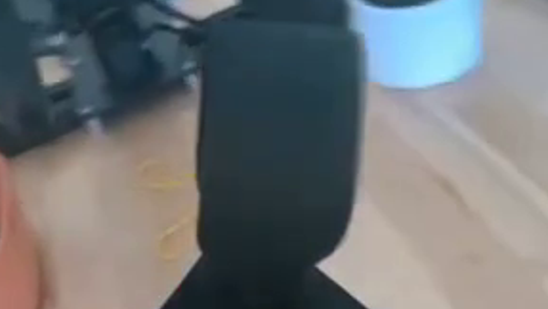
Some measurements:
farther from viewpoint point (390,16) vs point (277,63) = Point (390,16).
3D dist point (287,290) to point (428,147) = 40.9 cm.
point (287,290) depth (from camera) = 8.4 cm.
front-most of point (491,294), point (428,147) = Point (491,294).
